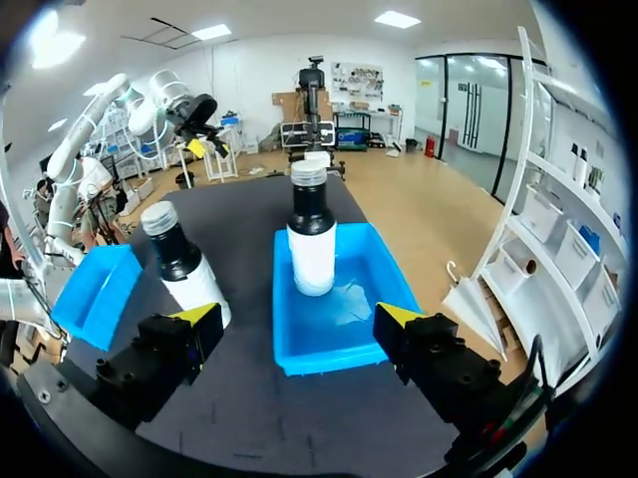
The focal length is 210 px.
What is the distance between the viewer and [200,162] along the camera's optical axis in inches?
135.78

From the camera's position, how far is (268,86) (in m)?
3.262

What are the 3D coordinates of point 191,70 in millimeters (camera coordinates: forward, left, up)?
(2767, 2295, 3251)

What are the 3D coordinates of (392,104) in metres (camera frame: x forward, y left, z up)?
(3.650, -1.827, 2.780)

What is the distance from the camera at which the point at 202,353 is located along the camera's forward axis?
7.2 cm

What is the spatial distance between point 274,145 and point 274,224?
145.76 inches

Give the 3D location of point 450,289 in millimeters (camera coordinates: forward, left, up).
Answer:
(1167, -978, -386)

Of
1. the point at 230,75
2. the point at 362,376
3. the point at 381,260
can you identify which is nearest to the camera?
the point at 362,376

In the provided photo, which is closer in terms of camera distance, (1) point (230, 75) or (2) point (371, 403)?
(2) point (371, 403)

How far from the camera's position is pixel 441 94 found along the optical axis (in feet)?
9.116

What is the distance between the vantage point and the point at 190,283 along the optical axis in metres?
0.208

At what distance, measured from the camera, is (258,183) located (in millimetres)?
702

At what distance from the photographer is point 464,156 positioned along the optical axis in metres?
2.777

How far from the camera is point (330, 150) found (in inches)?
129.49

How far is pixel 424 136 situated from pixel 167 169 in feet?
17.804

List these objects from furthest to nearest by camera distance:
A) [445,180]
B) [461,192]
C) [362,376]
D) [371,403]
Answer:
[445,180]
[461,192]
[362,376]
[371,403]

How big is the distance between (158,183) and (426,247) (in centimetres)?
390.6

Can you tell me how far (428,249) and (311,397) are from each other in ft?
5.379

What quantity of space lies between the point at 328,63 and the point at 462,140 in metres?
2.895

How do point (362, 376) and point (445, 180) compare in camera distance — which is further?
point (445, 180)

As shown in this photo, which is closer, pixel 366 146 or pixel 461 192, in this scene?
pixel 461 192

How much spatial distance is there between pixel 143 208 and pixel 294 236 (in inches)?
117.58

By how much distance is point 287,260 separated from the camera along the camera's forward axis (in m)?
0.343
